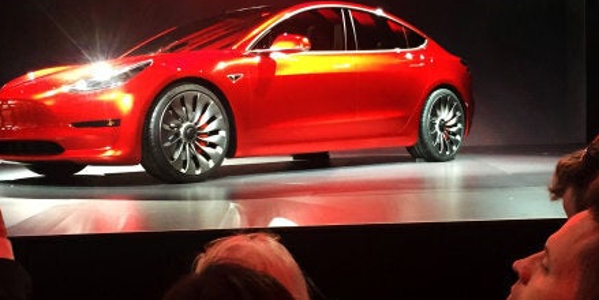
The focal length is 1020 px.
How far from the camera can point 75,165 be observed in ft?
18.4

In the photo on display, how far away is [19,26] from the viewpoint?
25.3 feet

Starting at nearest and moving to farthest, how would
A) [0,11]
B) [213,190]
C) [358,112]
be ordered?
[213,190] < [358,112] < [0,11]

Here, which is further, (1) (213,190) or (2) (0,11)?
(2) (0,11)

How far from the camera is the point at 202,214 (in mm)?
3576

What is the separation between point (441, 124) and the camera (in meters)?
6.68

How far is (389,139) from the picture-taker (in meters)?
6.34

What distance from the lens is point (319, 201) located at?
13.2 ft

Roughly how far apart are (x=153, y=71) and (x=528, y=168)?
2.17 meters

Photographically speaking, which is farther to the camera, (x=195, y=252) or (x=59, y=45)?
(x=59, y=45)

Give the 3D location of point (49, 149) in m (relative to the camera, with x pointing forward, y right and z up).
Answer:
(5.04, -1.24, 0.00)

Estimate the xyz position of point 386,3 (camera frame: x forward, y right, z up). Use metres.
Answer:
(8.26, 0.71, 1.19)

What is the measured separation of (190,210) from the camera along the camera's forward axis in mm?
3724

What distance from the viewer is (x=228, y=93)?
544cm

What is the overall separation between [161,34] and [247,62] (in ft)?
2.50

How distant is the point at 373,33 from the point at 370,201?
2622mm

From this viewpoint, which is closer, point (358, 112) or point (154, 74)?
point (154, 74)

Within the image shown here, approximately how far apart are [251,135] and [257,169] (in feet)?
2.05

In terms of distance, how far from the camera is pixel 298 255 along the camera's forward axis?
3077 mm

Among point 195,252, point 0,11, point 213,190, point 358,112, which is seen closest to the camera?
point 195,252

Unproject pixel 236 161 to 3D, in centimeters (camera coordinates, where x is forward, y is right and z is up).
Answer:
(693, -43, -8)

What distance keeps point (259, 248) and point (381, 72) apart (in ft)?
14.8

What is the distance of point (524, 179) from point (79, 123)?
220 cm
